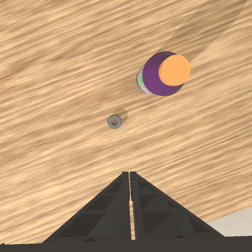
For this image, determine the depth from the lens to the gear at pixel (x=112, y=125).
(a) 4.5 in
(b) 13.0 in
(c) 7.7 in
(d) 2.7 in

(b)

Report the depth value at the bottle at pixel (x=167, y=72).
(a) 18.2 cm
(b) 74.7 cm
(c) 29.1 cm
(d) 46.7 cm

(a)

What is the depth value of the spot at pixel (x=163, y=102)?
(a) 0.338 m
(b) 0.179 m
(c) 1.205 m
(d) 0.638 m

(a)

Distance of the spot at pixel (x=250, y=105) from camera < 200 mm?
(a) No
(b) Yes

(a)

